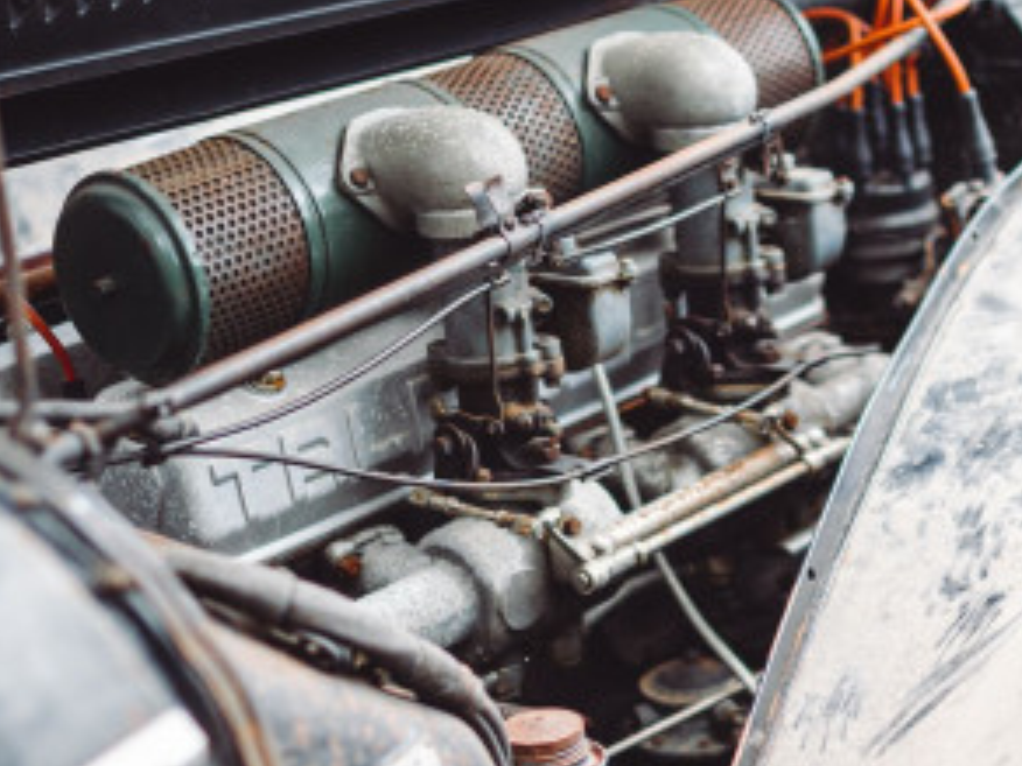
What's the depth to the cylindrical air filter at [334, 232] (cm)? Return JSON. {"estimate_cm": 173.2}
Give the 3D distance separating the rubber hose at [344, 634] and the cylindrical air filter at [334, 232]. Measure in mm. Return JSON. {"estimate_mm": 423}
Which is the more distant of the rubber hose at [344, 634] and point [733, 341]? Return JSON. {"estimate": "point [733, 341]"}
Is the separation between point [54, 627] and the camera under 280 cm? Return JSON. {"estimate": true}
